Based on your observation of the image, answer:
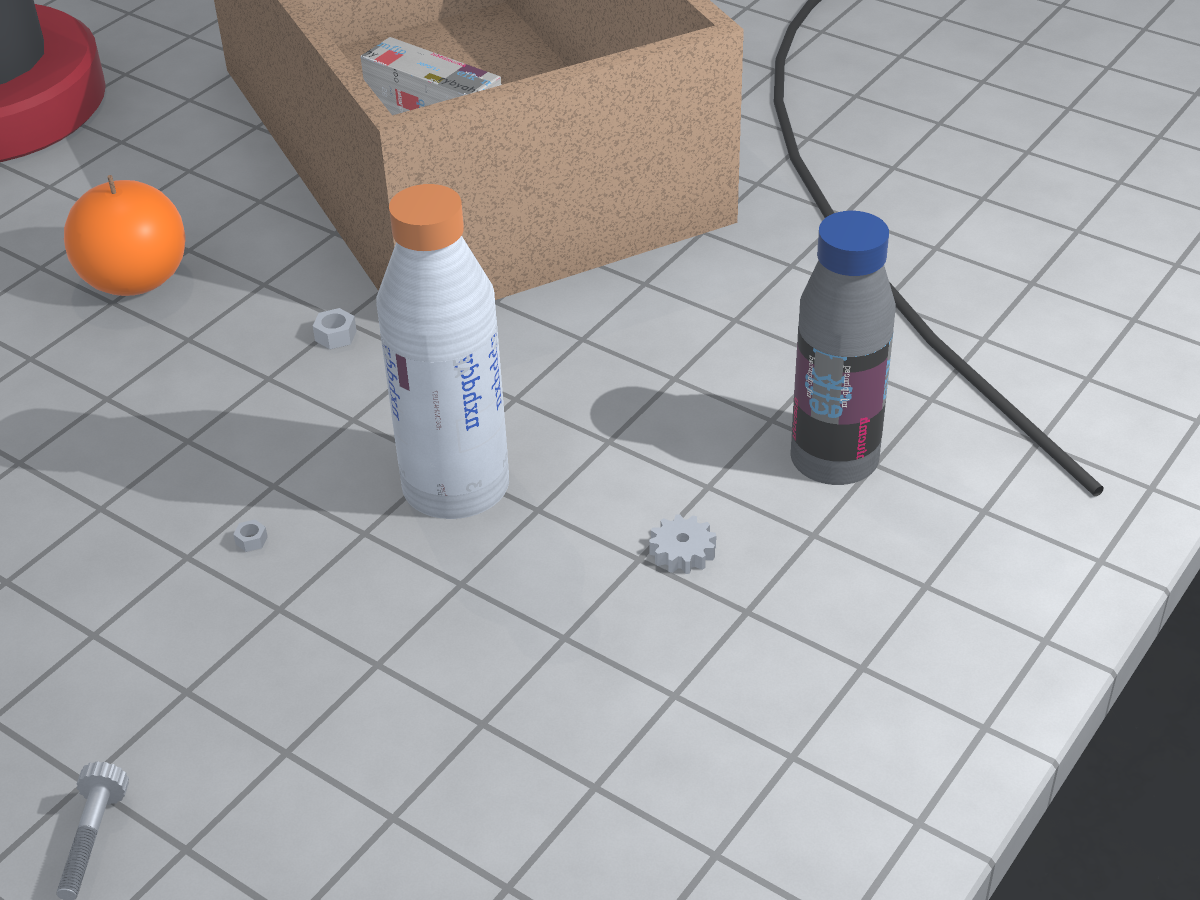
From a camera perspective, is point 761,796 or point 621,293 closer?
point 761,796

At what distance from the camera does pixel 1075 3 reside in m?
1.17

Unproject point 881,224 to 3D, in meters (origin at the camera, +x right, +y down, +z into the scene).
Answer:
(0.121, -0.097, 0.769)

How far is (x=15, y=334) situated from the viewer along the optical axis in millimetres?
938

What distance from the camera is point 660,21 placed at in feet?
3.21

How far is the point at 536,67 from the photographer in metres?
1.12

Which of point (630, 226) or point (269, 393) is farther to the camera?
point (630, 226)

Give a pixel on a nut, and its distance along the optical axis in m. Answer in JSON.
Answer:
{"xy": [334, 328], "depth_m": 0.919}

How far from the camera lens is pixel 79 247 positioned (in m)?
0.93

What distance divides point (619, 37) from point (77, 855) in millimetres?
570

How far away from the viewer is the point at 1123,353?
90.4 cm

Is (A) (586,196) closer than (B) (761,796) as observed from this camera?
No

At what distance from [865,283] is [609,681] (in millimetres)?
202

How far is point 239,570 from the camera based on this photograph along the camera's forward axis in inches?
31.74

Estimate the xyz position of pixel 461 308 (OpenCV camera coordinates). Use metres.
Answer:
(-0.058, -0.060, 0.754)

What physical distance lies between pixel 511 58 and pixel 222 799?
1.895 ft

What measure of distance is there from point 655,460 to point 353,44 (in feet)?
1.44

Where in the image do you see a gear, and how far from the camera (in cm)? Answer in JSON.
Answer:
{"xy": [682, 544], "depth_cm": 80.0}

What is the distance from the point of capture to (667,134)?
0.94 m
